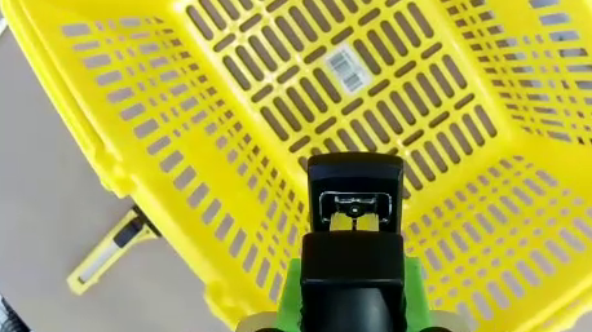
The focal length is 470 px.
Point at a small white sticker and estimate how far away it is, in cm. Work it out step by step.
Position in the image: (344, 62)
Opposite edges: (335, 50), (362, 88)
Size in pixels = √((362 - 335)² + (88 - 50)²) = 47 px
Real size ≈ 3.9 cm
Depth = focal length · real size / size in pixels = 470 · 3.9 / 47 = 39.0 cm
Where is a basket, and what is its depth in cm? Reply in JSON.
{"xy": [238, 1], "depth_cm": 36.9}
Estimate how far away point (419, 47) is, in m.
0.389
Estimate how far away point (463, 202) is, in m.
0.383
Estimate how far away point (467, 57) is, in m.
0.389
